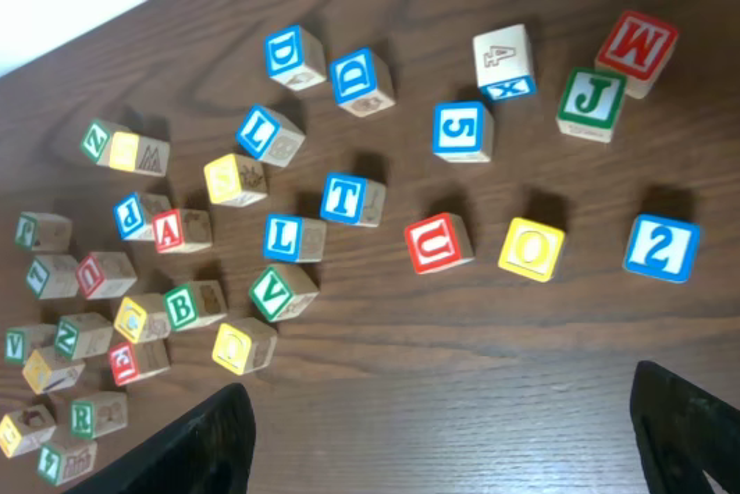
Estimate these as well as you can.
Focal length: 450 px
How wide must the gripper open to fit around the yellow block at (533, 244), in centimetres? About 3.0 centimetres
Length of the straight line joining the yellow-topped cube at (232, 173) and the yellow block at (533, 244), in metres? About 0.220 metres
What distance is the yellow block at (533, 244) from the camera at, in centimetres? About 25.0 centimetres
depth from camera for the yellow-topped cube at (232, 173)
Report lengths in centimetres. About 32.7 centimetres
